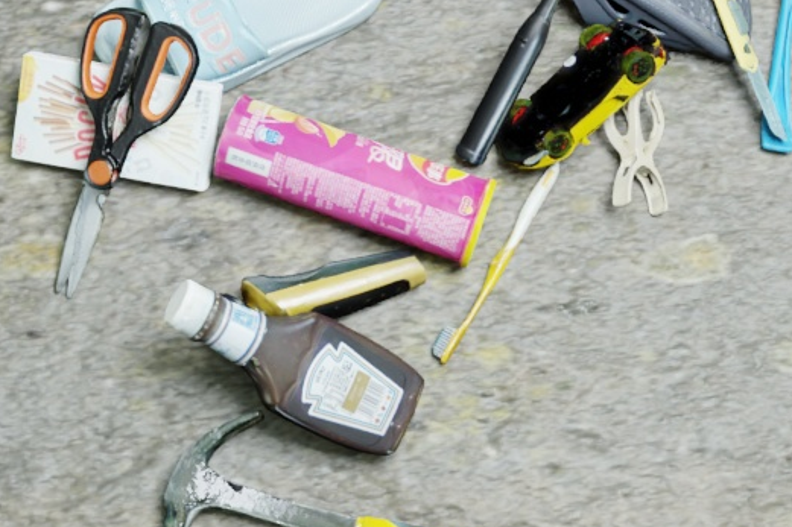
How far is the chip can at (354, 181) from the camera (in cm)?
108.0
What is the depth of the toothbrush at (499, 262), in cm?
109.0
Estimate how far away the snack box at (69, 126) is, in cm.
109.4
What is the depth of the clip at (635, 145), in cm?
110.7
